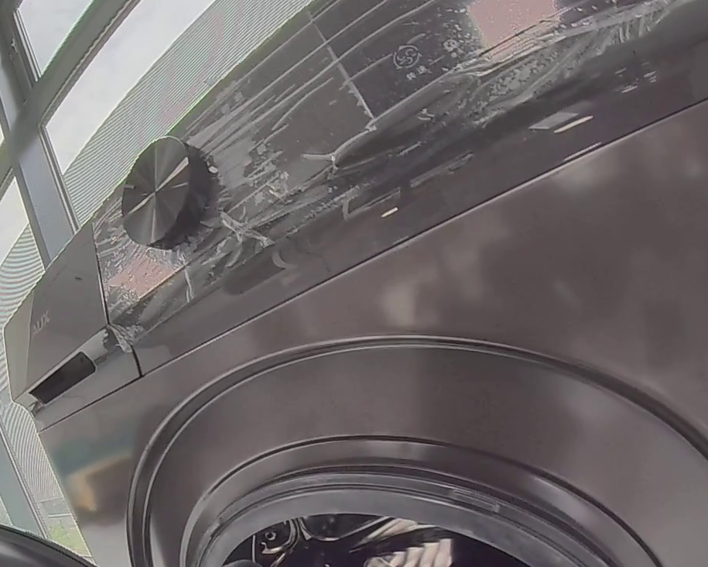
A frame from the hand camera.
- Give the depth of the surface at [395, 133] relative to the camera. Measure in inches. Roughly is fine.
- 6 inches
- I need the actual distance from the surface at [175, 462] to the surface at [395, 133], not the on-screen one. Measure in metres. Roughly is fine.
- 0.23 metres
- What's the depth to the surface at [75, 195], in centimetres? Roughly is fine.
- 131 centimetres
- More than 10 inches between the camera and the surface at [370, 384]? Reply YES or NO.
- NO
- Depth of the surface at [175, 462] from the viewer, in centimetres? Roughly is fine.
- 23 centimetres
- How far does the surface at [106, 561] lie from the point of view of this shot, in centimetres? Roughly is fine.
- 27 centimetres
